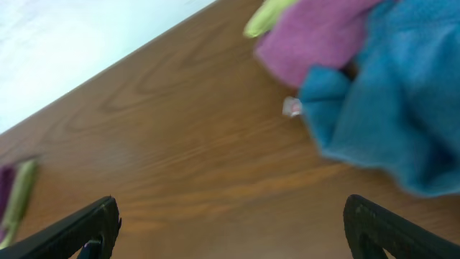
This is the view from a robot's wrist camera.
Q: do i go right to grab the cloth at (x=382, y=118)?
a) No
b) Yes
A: b
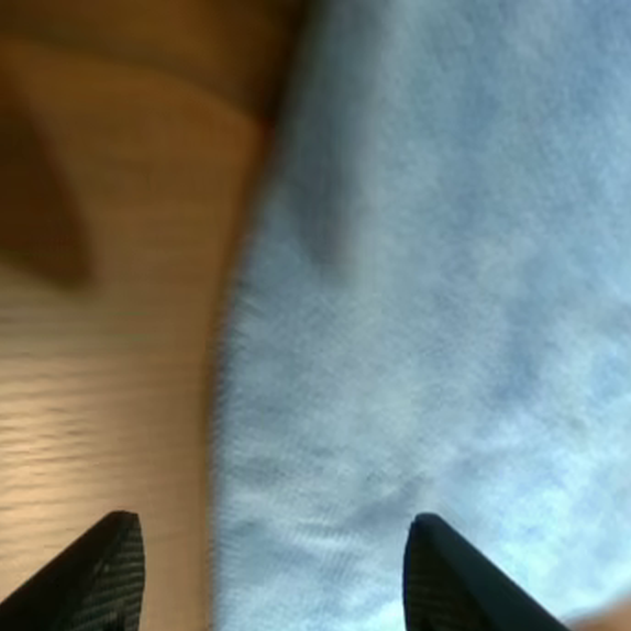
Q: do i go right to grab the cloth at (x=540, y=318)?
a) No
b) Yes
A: b
